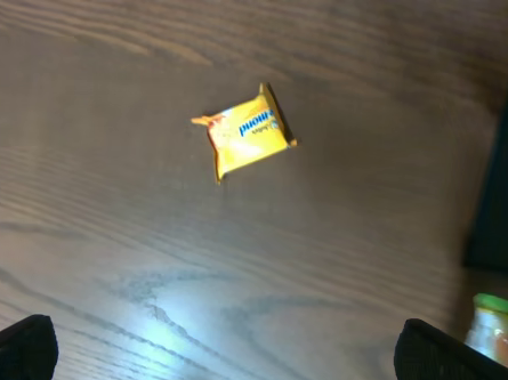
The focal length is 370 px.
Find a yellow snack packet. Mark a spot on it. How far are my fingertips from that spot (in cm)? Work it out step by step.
Where the fingertips would meet: at (219, 336), depth ≈ 9.5 cm
Yellow snack packet: at (247, 129), depth ≈ 30.4 cm
Ahead = object depth − fingertip depth = 30.4 − 9.5 = 20.9 cm
Right of the fingertips ≈ 2.0 cm
Down from the fingertips ≈ -9.6 cm
Distance = √(ahead² + right² + down²) = √(20.9² + 2.0² + (-9.6)²) = 23.1 cm
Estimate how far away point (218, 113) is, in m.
0.338
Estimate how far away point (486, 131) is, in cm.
30.9
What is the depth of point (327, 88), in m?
0.327
